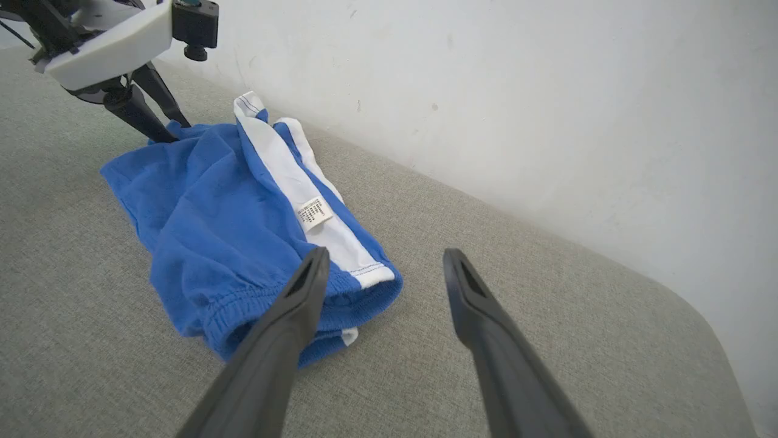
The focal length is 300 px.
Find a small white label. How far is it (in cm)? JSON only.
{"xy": [314, 212], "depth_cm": 24.5}
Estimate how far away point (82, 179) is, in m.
0.25
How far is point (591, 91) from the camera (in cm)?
34.9
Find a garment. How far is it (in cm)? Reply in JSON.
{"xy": [211, 189], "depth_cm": 23.3}
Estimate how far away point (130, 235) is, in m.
0.23
